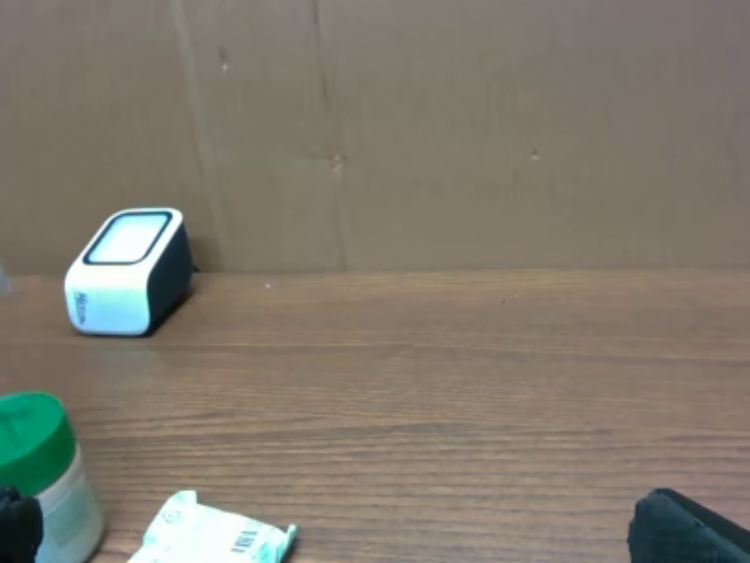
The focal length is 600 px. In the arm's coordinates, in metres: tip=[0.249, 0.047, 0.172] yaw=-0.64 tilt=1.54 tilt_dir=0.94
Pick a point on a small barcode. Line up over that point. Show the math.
Small barcode: pixel (247, 537)
Going straight down, the gripper lands: below the image
Gap right in the image ≈ -0.070 m
Gap up in the image ≈ 0.149 m
Image right, in the arm's axes = (cos(yaw), sin(yaw)) = (cos(-0.64), sin(-0.64)) = (0.802, -0.597)
Image up, in the arm's axes = (-sin(yaw), cos(yaw)) = (0.597, 0.802)
Move = gap right * image right + gap up * image up = -0.070 * (0.802, -0.597) + 0.149 * (0.597, 0.802) = (0.033, 0.161) m
New position = tip + move = (0.249, 0.047) + (0.033, 0.161) = (0.282, 0.208) m
Distance to move = sqrt(0.033^2 + 0.161^2) = 0.164 m
Lined up already (within 0.02 m)? 0.164 >= 0.02, so no
